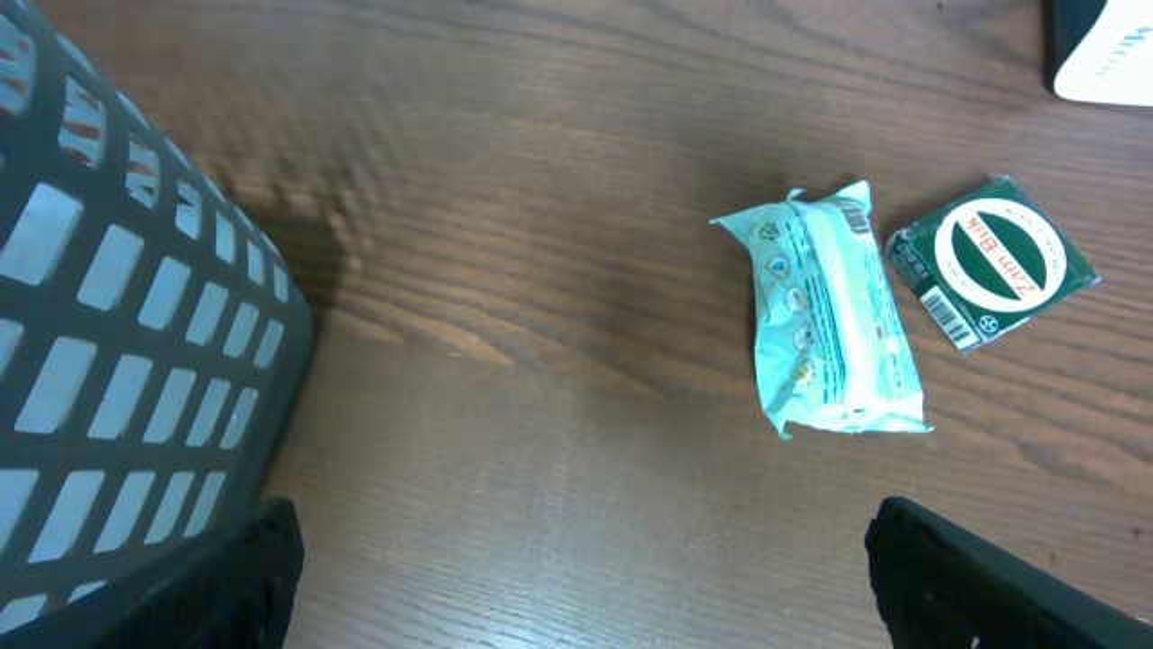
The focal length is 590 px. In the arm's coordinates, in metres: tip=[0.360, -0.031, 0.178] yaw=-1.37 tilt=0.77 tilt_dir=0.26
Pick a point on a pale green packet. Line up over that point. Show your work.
Pale green packet: pixel (838, 384)
Spot straight below the gripper: (602, 521)
Offset right in the picture ≈ 0.101 m
Offset up in the picture ≈ 0.056 m
Picture right, in the arm's axes = (cos(yaw), sin(yaw)) = (cos(-1.37), sin(-1.37)) = (0.199, -0.980)
Picture up, in the arm's axes = (-sin(yaw), cos(yaw)) = (0.980, 0.199)
Move = offset right × picture right + offset up × picture up = 0.101 × (0.199, -0.980) + 0.056 × (0.980, 0.199) = (0.075, -0.088) m
New position = tip + move = (0.360, -0.031) + (0.075, -0.088) = (0.435, -0.119) m
Distance to move = √(0.075² + (-0.088)²) = 0.116 m
Lined up before the move (within 0.02 m)? 0.116 ≥ 0.02, so no
